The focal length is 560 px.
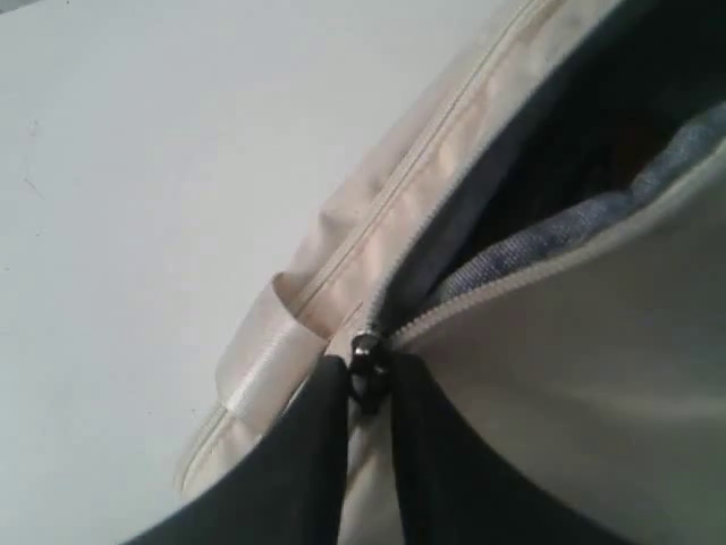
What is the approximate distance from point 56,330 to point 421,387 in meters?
0.368

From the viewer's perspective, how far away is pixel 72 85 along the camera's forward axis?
431 mm

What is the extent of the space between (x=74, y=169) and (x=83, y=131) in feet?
0.099

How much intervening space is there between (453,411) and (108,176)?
382 millimetres

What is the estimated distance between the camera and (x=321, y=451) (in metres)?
0.081

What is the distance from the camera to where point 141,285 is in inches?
15.18

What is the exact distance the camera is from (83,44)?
43.7 cm

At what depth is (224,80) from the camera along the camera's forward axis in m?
0.406

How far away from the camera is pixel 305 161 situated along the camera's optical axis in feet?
1.249

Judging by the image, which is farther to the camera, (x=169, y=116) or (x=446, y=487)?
(x=169, y=116)

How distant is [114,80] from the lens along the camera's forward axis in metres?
0.425

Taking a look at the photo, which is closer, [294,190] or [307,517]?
[307,517]

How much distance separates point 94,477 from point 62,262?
0.148 meters

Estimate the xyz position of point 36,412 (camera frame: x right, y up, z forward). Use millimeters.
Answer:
(-219, -112, 381)

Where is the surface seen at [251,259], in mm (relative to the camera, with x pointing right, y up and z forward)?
(-74, -8, 374)

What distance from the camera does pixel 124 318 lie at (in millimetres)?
383
